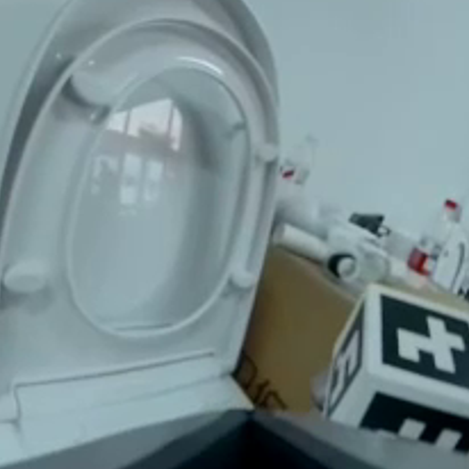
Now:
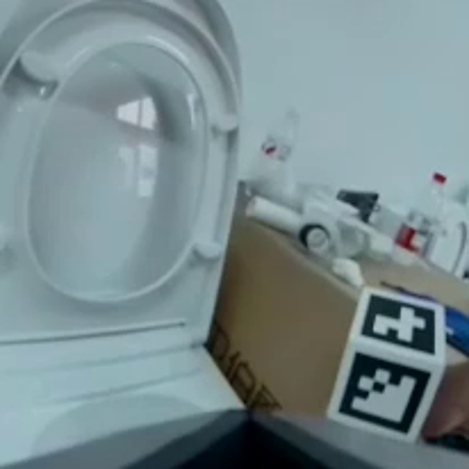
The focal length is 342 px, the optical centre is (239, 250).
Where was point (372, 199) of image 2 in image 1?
[378, 220]
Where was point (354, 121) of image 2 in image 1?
[361, 143]
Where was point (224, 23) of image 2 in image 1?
[263, 47]
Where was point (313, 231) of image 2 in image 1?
[343, 260]
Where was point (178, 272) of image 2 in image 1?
[214, 303]
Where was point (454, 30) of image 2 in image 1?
[455, 55]
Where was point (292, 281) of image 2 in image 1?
[318, 304]
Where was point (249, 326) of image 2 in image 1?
[274, 352]
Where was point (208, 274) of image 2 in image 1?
[240, 303]
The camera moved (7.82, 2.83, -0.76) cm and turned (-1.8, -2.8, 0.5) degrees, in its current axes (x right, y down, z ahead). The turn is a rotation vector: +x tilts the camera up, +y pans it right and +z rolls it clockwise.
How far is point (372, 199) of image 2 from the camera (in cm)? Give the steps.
Match in image 1: (378, 220)
Lens distortion: too large to triangulate
Estimated depth ≈ 103.7 cm
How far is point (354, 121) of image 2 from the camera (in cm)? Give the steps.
Match in image 1: (361, 143)
Lens distortion: too large to triangulate
Estimated depth ≈ 103.4 cm
